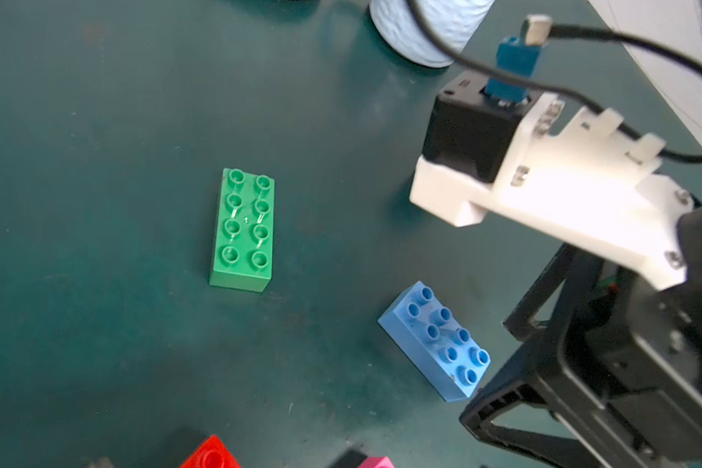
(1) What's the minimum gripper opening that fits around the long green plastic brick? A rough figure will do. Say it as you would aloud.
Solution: Three centimetres
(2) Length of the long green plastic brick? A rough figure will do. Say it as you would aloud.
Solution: Seven centimetres
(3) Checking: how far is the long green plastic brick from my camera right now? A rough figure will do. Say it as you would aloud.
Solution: Twenty centimetres
